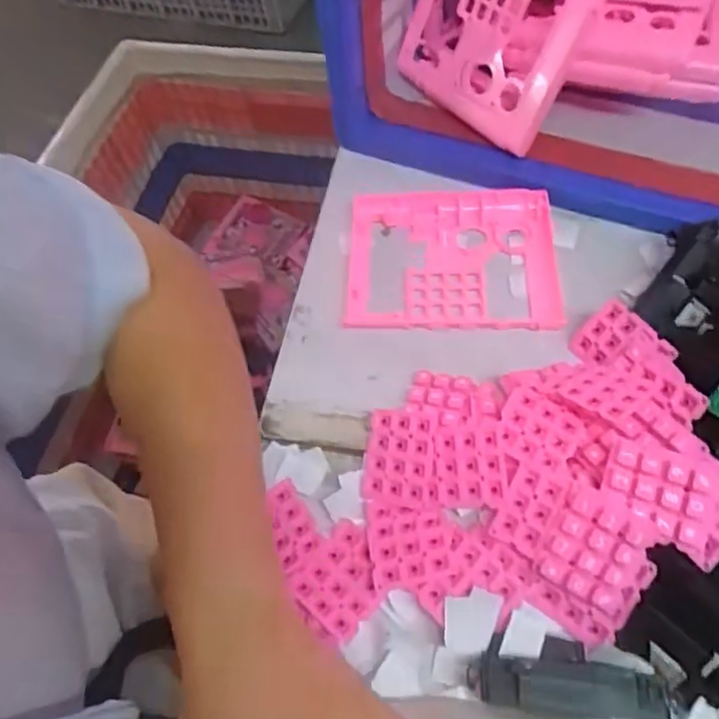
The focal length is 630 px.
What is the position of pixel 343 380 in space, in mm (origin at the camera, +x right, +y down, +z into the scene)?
(-11, 15, 462)

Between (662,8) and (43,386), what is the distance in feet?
1.758

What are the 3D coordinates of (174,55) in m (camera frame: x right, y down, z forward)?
(-0.336, -0.557, 1.138)

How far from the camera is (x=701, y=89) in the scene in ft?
1.739

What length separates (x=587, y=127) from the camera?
21.51 inches

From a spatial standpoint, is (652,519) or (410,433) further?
(410,433)

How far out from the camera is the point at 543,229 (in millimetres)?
511

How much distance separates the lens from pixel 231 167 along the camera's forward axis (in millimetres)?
1357

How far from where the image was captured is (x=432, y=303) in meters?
0.488

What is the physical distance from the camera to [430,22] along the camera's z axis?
583 mm

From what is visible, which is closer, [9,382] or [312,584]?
[9,382]

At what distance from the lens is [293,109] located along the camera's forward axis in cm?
117.3

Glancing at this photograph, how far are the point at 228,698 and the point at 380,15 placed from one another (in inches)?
20.38

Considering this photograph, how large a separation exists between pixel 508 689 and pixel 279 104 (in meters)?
1.076

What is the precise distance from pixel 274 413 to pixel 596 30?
0.386m

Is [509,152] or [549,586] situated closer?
[549,586]

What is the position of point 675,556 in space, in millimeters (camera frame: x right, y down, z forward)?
(180, 111, 353)

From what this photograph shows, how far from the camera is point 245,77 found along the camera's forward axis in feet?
3.739

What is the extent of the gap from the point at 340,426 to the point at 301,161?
971 mm

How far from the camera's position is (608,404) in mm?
381

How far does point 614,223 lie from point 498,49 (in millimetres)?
182

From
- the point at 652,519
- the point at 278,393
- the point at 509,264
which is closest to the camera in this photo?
the point at 652,519

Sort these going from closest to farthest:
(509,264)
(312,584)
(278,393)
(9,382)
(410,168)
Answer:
(9,382), (312,584), (278,393), (509,264), (410,168)
